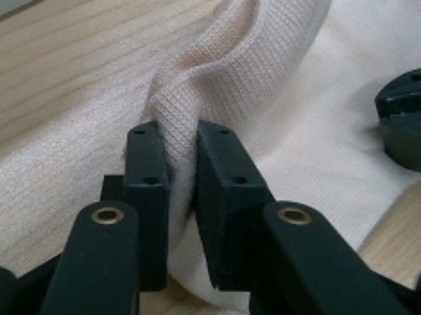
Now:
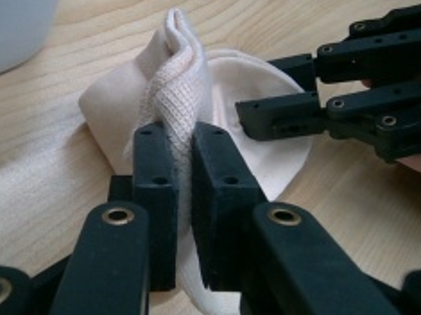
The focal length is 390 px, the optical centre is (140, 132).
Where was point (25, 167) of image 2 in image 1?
[70, 126]
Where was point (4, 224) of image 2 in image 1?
[42, 206]
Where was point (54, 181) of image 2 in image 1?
[109, 144]
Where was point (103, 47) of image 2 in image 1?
out of view
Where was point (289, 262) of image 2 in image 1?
on the gripper
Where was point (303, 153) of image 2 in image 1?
out of view
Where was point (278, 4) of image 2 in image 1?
out of view
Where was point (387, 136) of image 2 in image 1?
moved
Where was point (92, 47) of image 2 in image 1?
out of view
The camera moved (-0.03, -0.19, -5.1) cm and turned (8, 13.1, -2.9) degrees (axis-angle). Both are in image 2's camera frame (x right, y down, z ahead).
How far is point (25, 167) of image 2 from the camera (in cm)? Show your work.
Match in image 1: (70, 126)
Lens distortion: small
Without the rotation = (70, 126) rotated by (-8, -13.1, 2.9) degrees = (-30, 176)
Parallax in x = -30 − 25 = -55 px
Pixels from centre = -30 − 140 = -170 px
Depth = (focal length × move right − pixels from centre × move ahead) / parallax = (390 × (-0.03) − (-170) × (-5.1)) / (-55) = (-11.7 − 867) / (-55) = -878.7 / (-55) = 16.0 cm
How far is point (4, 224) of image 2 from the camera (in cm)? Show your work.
Match in image 1: (42, 206)
Lens distortion: small
Without the rotation = (42, 206) rotated by (-8, -13.1, 2.9) degrees = (-73, 266)
Parallax in x = -73 − 4 = -77 px
Pixels from centre = -73 − 140 = -213 px
Depth = (focal length × move right − pixels from centre × move ahead) / parallax = (390 × (-0.03) − (-213) × (-5.1)) / (-77) = (-11.7 − 1086.3) / (-77) = -1098 / (-77) = 14.3 cm
